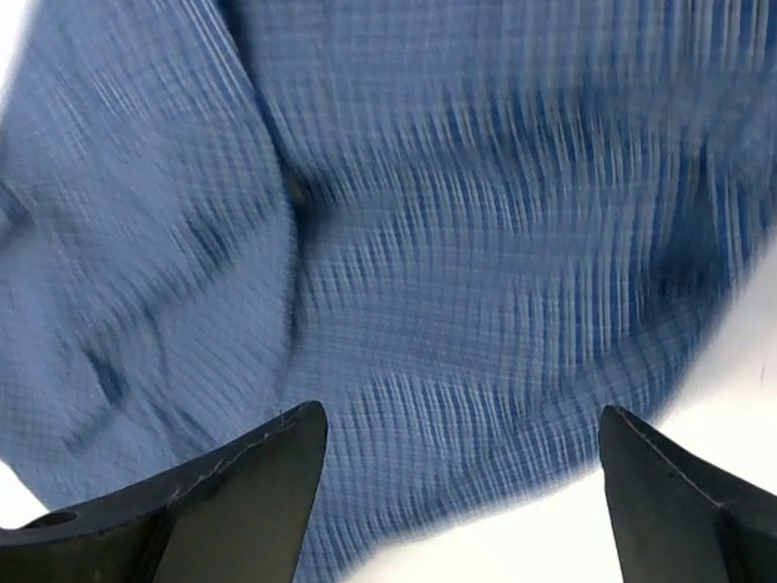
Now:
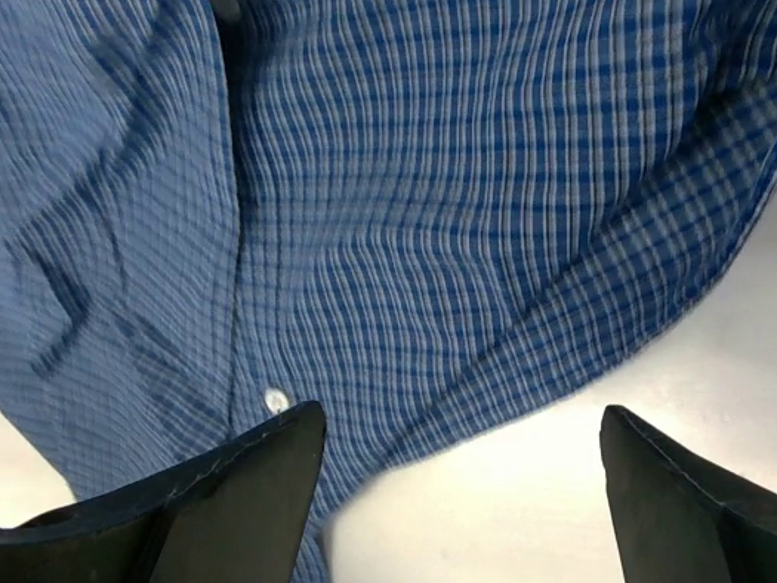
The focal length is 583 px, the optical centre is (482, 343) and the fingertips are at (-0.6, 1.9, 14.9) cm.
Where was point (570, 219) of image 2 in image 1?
[551, 370]
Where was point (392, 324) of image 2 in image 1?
[410, 438]
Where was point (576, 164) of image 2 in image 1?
[558, 335]
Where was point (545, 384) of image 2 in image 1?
[526, 486]
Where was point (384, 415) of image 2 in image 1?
[395, 504]
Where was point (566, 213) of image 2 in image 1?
[548, 366]
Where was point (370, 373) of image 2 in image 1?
[387, 474]
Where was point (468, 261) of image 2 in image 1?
[474, 396]
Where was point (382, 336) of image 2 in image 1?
[400, 447]
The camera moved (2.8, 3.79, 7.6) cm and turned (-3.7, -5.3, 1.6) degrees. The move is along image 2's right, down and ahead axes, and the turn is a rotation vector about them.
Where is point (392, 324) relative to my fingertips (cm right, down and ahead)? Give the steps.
Match in image 1: (410, 438)
Lens distortion: small
Corrected for the turn = (410, 438) rotated by (3.7, 5.3, -1.6) degrees = (467, 400)
Disparity in y = 400 - 324 = 76 px
Pixels from centre = 400 - 343 = 57 px
Depth = (focal length · move down - pixels from centre · move ahead) / disparity = (583 · 3.79 - 57 · 7.6) / 76 = (2209.57 - 433.2) / 76 = 1776.37 / 76 = 23.4 cm
Right of the camera = (x - centre x) · depth / focal length = (392 - 482) · 23.4 / 583 = -3.6 cm
Down from the camera = (y - centre y) · depth / focal length = (324 - 343) · 23.4 / 583 = -0.8 cm
From the fingertips = (right, down, depth) - fingertips = (-3.6, -0.8, 23.4) - (-0.6, 1.9, 14.9) = (-3.0, -2.7, 8.5) cm
Between the fingers? no
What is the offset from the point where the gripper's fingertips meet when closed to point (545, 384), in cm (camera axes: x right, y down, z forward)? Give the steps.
Match in image 1: (526, 486)
Lens distortion: small
Corrected for the turn = (526, 486) rotated by (3.7, 5.3, -1.6) degrees = (583, 446)
Disparity in y = 446 - 384 = 62 px
Pixels from centre = 446 - 343 = 103 px
Depth = (focal length · move down - pixels from centre · move ahead) / disparity = (583 · 3.79 - 103 · 7.6) / 62 = (2209.57 - 782.8) / 62 = 1426.77 / 62 = 23.0 cm
Right of the camera = (x - centre x) · depth / focal length = (545 - 482) · 23.0 / 583 = 2.5 cm
Down from the camera = (y - centre y) · depth / focal length = (384 - 343) · 23.0 / 583 = 1.6 cm
From the fingertips = (right, down, depth) - fingertips = (2.5, 1.6, 23.0) - (-0.6, 1.9, 14.9) = (3.1, -0.3, 8.1) cm
Between the fingers? no
